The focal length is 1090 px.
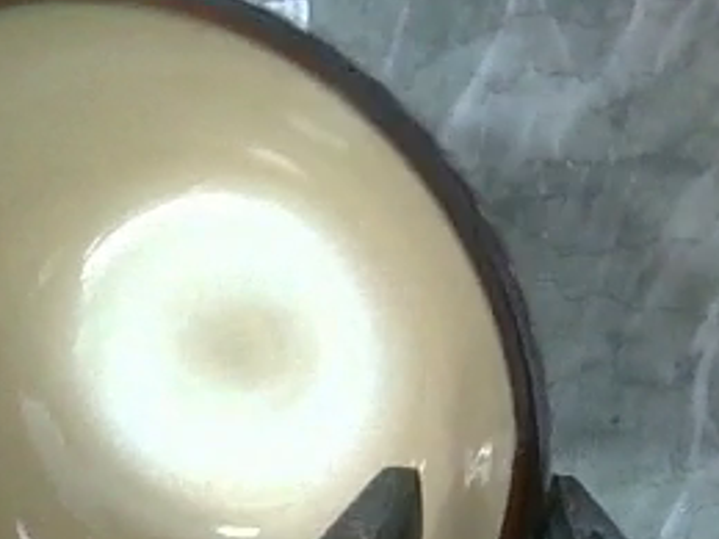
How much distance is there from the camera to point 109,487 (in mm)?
169

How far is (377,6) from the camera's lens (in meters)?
0.185

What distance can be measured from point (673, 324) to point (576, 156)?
32 mm

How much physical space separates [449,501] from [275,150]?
54 mm

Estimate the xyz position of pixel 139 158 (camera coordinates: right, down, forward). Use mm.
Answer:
(-30, -15, 159)

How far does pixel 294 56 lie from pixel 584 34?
6.0 cm

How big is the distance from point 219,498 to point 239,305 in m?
0.030

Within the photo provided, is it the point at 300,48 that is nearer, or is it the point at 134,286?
the point at 300,48

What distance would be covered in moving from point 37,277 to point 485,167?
0.237ft

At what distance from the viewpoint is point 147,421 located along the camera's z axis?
17.0 cm

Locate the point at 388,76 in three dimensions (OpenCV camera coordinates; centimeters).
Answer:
(0.5, -3.2, 18.6)

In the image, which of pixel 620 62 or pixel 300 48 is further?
pixel 620 62

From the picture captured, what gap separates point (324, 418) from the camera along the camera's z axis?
165mm

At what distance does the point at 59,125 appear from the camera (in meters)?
0.155

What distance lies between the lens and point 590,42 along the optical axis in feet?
0.579

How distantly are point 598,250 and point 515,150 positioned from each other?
0.070ft

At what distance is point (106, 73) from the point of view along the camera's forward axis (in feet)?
0.493

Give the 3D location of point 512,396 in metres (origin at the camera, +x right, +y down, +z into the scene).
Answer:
(0.019, 0.016, 0.134)

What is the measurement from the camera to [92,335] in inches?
6.65

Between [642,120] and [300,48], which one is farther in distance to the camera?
[642,120]

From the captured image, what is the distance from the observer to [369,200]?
152 mm
